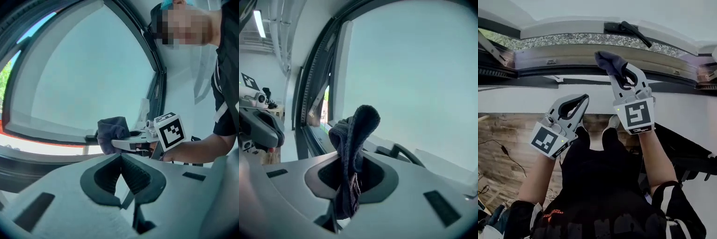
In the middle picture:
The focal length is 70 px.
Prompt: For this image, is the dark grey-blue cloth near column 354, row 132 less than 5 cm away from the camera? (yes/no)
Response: No.

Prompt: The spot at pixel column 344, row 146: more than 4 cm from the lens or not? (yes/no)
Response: Yes.

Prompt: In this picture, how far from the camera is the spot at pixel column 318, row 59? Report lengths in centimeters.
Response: Roughly 27 cm.

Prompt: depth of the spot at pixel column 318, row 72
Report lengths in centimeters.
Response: 30 cm from the camera.

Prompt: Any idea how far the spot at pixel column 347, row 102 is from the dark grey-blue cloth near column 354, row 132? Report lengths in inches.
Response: It's about 12 in.

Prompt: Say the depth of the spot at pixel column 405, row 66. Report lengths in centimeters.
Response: 17 cm, roughly.

